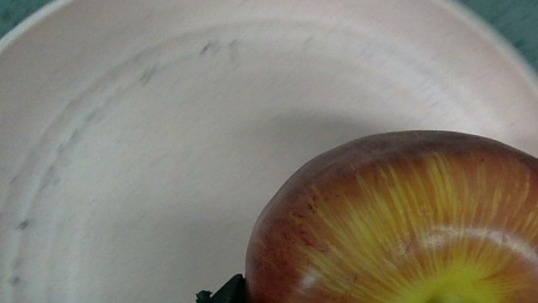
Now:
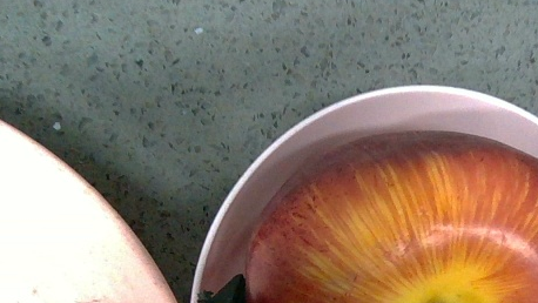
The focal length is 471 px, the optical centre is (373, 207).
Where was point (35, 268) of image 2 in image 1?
hidden
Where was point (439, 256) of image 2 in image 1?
moved
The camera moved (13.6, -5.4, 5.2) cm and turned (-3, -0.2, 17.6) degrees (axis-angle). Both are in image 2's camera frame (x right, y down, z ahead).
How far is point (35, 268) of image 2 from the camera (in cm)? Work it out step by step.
In image 1: hidden, so can't triangulate
Depth ≈ 13.1 cm
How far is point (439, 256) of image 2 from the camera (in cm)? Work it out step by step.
In image 1: it moved, so can't triangulate
Depth ≈ 8.0 cm
